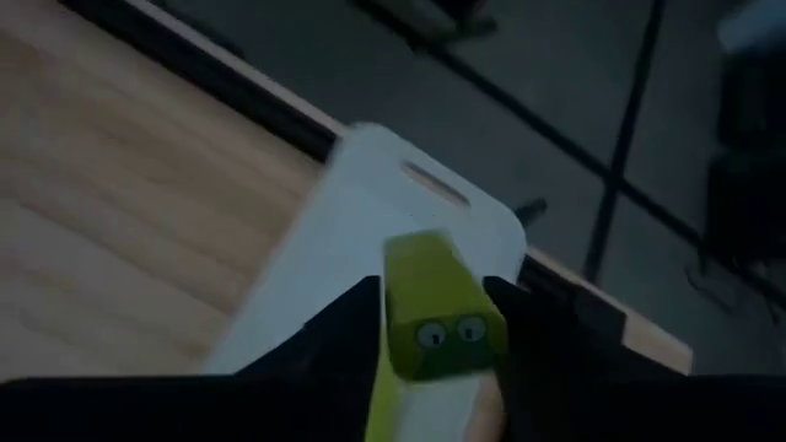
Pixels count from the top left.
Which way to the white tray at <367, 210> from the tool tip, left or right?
left
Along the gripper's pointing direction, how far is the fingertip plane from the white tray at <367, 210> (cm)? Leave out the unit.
15.9
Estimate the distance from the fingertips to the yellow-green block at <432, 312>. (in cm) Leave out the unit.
2.7
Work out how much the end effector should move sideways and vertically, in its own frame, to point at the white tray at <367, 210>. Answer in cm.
left by 3.0, then down by 3.0
